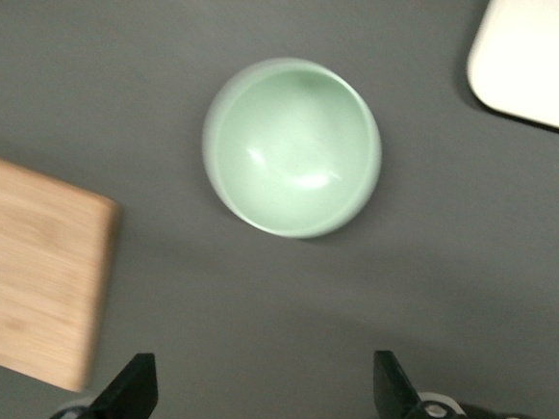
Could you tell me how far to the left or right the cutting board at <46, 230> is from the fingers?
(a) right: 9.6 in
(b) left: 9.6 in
(b) left: 9.6 in
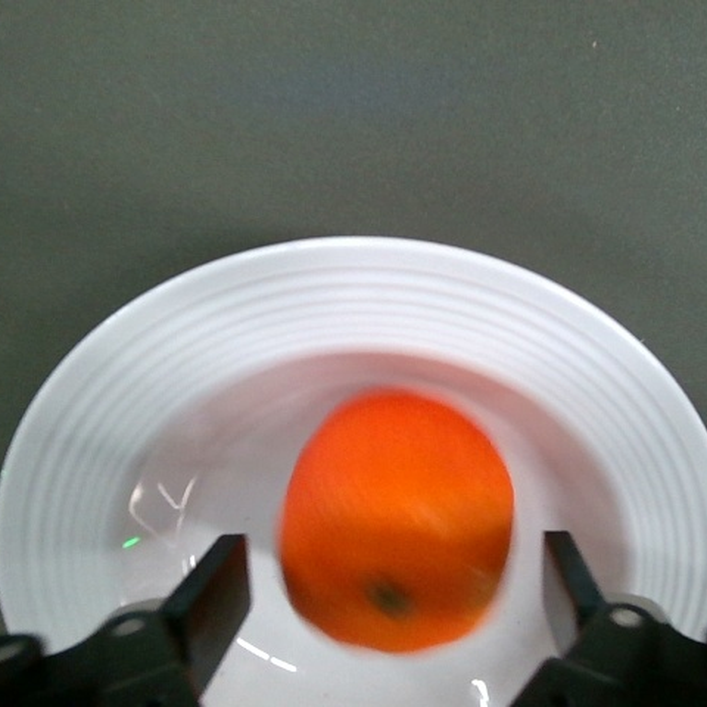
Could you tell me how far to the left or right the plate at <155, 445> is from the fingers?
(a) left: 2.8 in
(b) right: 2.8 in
(a) left: 2.8 in
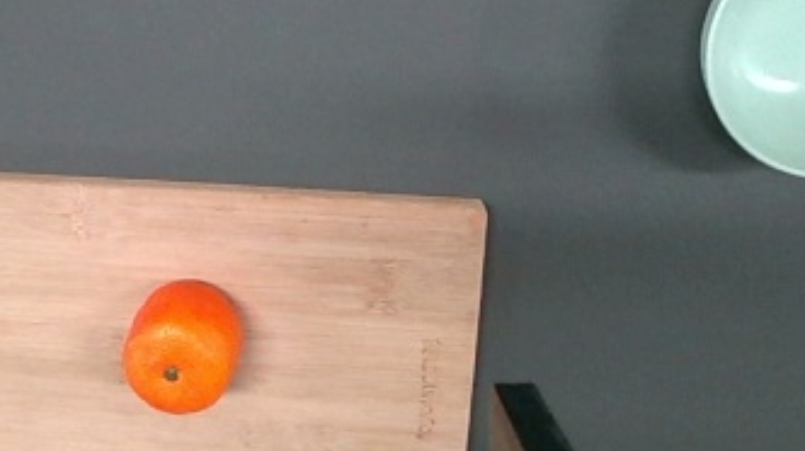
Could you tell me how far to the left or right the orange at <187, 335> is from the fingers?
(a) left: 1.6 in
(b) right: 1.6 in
(a) left: 1.6 in
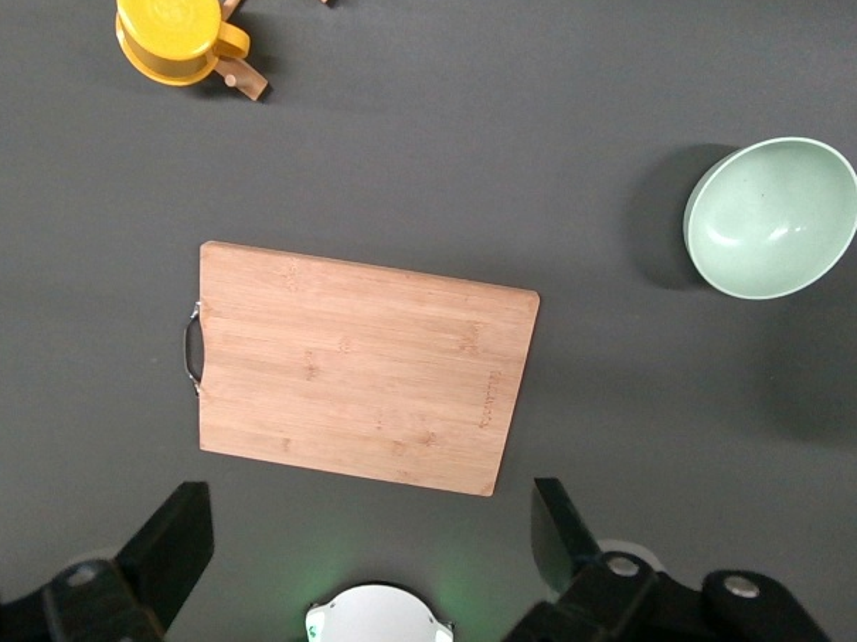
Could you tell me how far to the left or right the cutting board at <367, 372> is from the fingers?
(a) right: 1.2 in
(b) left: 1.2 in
(b) left: 1.2 in
